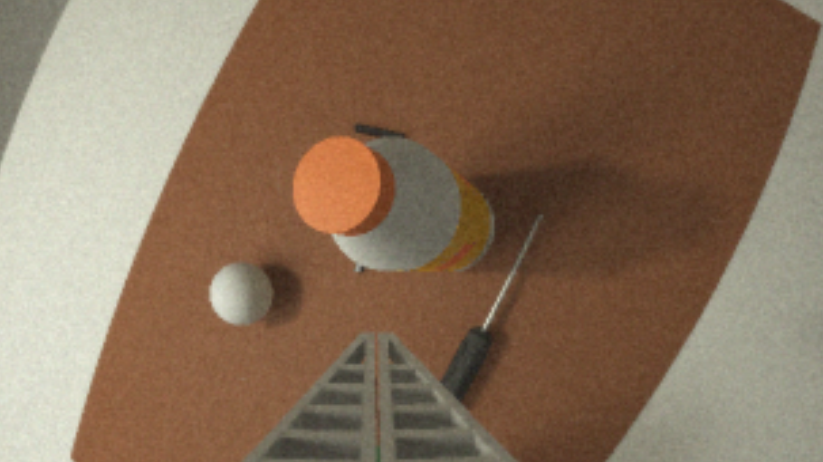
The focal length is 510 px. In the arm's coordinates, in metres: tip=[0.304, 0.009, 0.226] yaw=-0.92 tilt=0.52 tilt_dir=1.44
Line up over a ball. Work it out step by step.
Ball: pixel (240, 294)
Spot straight below the gripper: (493, 303)
Offset right in the picture ≈ -0.141 m
Offset up in the picture ≈ 0.006 m
Picture right, in the arm's axes = (cos(yaw), sin(yaw)) = (cos(-0.92), sin(-0.92)) = (0.606, -0.796)
Picture up, in the arm's axes = (-sin(yaw), cos(yaw)) = (0.796, 0.606)
Move = offset right × picture right + offset up × picture up = -0.141 × (0.606, -0.796) + 0.006 × (0.796, 0.606) = (-0.081, 0.116) m
Target = tip + move = (0.304, 0.009) + (-0.081, 0.116) = (0.223, 0.125) m
Length of the move = √((-0.081)² + 0.116²) = 0.141 m
Already lined up (within 0.02 m)? 0.141 ≥ 0.02, so no
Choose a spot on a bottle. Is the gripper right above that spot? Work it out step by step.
Bottle: pixel (414, 216)
Spot straight below the gripper: (493, 303)
Offset right in the picture ≈ -0.008 m
Offset up in the picture ≈ 0.036 m
Picture right, in the arm's axes = (cos(yaw), sin(yaw)) = (cos(-0.92), sin(-0.92)) = (0.606, -0.796)
Picture up, in the arm's axes = (-sin(yaw), cos(yaw)) = (0.796, 0.606)
Move = offset right × picture right + offset up × picture up = -0.008 × (0.606, -0.796) + 0.036 × (0.796, 0.606) = (0.024, 0.028) m
Target = tip + move = (0.304, 0.009) + (0.024, 0.028) = (0.328, 0.037) m
Length of the move = √(0.024² + 0.028²) = 0.037 m
Lined up (within 0.02 m)? 0.037 ≥ 0.02, so no
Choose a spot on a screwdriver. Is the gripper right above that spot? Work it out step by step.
Screwdriver: pixel (479, 338)
Spot straight below the gripper: (493, 303)
Offset right in the picture ≈ -0.006 m
Offset up in the picture ≈ -0.017 m
Picture right, in the arm's axes = (cos(yaw), sin(yaw)) = (cos(-0.92), sin(-0.92)) = (0.606, -0.796)
Picture up, in the arm's axes = (-sin(yaw), cos(yaw)) = (0.796, 0.606)
Move = offset right × picture right + offset up × picture up = -0.006 × (0.606, -0.796) + (-0.017) × (0.796, 0.606) = (-0.017, -0.006) m
Target = tip + move = (0.304, 0.009) + (-0.017, -0.006) = (0.287, 0.003) m
Length of the move = √((-0.017)² + (-0.006)²) = 0.018 m
Lined up (within 0.02 m)? 0.018 < 0.02, so yes
